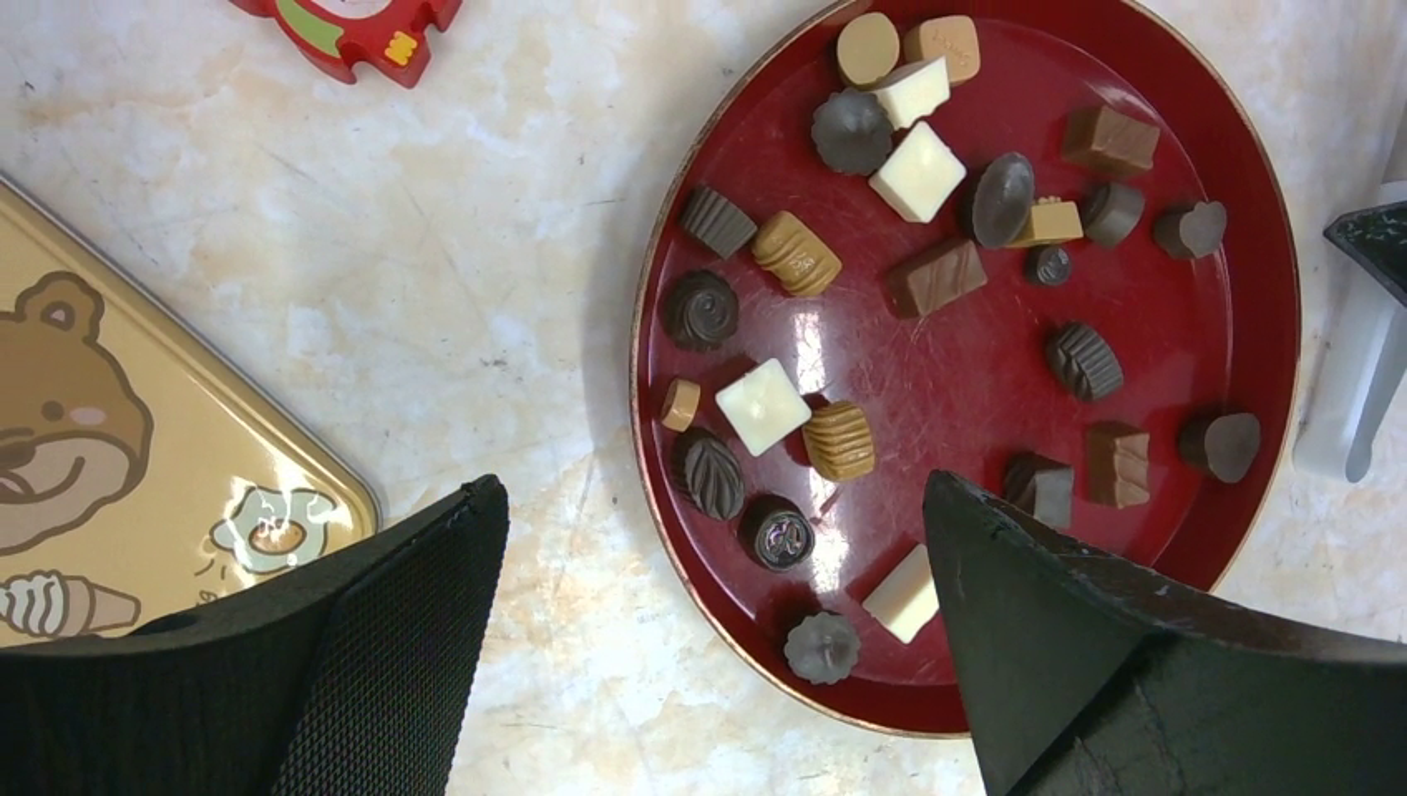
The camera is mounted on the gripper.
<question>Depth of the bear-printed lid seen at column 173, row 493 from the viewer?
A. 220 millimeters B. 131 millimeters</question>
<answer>A. 220 millimeters</answer>
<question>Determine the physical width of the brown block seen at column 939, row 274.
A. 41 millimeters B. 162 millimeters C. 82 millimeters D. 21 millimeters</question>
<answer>D. 21 millimeters</answer>
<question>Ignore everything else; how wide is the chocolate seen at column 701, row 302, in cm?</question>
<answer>2.7 centimeters</answer>
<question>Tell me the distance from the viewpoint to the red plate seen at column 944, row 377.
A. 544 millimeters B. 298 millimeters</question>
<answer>B. 298 millimeters</answer>
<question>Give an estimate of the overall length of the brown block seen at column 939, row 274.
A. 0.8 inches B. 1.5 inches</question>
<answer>B. 1.5 inches</answer>
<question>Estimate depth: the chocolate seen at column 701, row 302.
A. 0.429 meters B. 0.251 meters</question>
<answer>B. 0.251 meters</answer>
